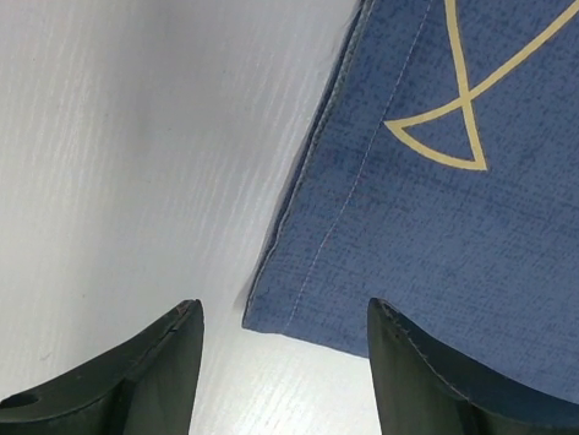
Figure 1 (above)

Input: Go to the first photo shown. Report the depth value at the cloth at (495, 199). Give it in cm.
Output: roughly 21.1 cm
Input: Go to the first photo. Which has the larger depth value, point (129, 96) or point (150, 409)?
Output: point (129, 96)
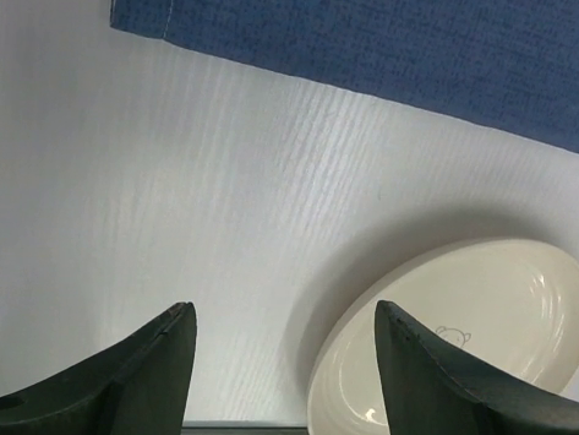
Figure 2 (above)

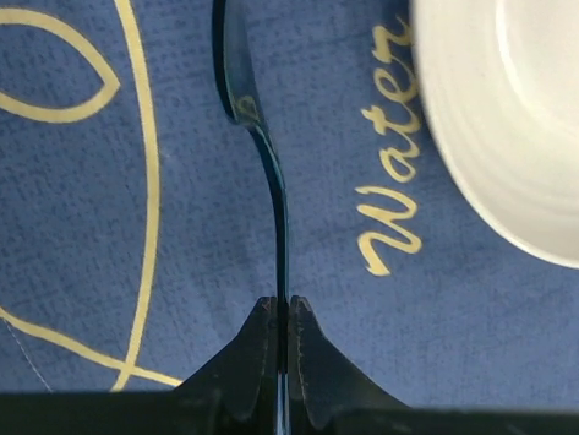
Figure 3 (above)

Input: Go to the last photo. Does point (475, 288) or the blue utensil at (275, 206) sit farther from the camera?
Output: point (475, 288)
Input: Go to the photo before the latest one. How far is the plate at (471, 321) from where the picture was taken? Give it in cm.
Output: roughly 31.3 cm
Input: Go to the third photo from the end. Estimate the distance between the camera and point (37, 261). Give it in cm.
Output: roughly 20.5 cm
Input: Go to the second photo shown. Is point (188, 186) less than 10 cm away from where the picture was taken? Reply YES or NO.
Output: NO
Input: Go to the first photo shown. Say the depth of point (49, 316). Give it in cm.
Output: roughly 21.7 cm
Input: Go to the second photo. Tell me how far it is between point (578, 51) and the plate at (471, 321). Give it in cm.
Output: roughly 16.8 cm
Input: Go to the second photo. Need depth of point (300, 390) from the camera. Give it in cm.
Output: roughly 30.4 cm
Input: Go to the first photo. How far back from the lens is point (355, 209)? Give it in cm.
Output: roughly 20.6 cm
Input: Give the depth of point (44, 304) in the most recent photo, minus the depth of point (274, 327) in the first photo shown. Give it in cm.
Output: -7.5 cm
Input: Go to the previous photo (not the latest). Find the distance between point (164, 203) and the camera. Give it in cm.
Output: roughly 22.3 cm
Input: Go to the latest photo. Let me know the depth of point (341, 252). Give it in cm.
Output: roughly 17.2 cm
